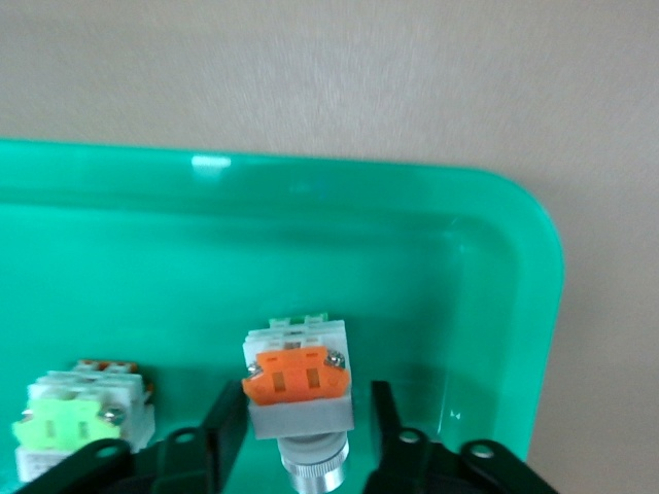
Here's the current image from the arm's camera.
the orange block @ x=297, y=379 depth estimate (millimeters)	139
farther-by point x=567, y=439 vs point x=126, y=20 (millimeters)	42
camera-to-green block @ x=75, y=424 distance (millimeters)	144
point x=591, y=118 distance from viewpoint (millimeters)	143
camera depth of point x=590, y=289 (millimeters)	160
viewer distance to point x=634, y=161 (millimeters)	147
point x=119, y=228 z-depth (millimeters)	155
